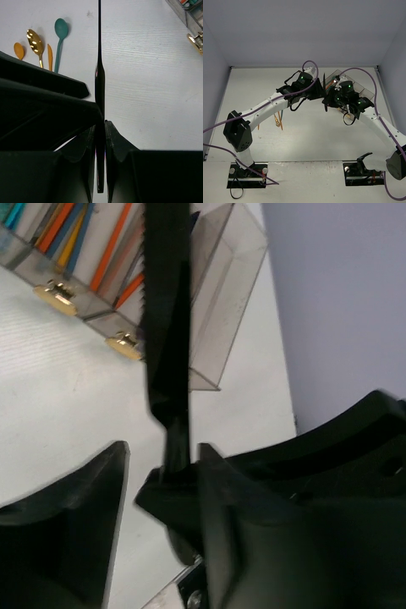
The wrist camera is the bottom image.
Determine which is closer to the fingertips between the containers @ (233, 279) and the black knife @ (165, 313).
Answer: The black knife.
